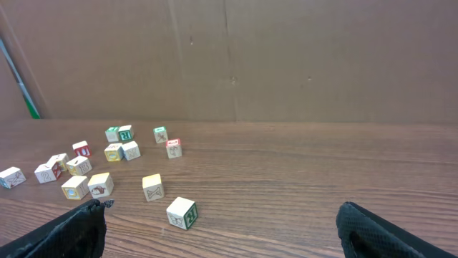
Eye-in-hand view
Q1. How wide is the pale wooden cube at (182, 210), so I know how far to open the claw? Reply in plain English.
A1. Just about 4.3 centimetres.

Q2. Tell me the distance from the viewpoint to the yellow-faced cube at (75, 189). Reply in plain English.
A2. It's roughly 40.1 centimetres from the lens.

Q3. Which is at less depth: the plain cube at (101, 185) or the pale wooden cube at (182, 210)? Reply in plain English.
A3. Pretty sure it's the pale wooden cube.

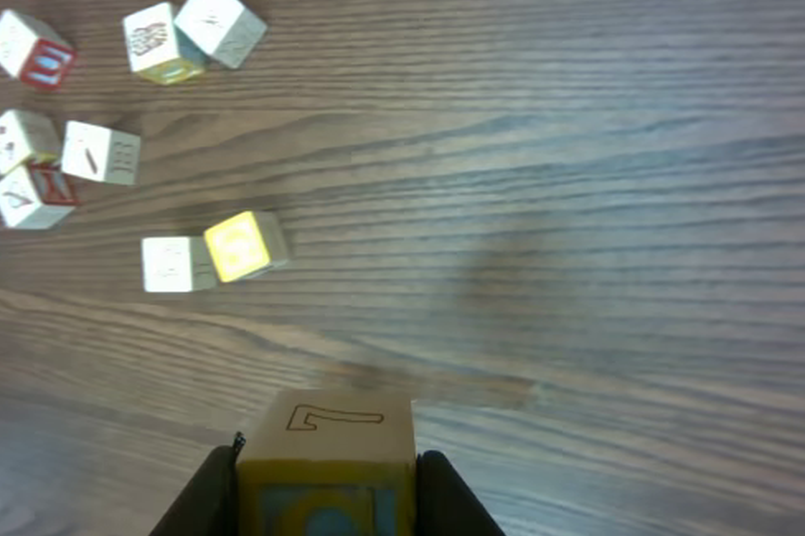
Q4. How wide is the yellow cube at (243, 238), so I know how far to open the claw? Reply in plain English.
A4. Just about 3.9 centimetres.

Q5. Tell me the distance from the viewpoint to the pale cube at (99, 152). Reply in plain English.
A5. It's roughly 30.4 centimetres from the lens.

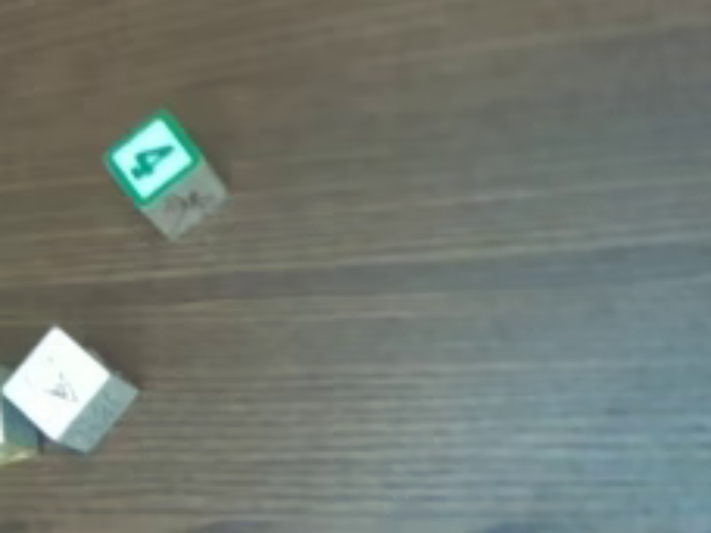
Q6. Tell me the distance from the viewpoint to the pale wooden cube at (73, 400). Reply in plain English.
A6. It's roughly 35.0 centimetres from the lens.

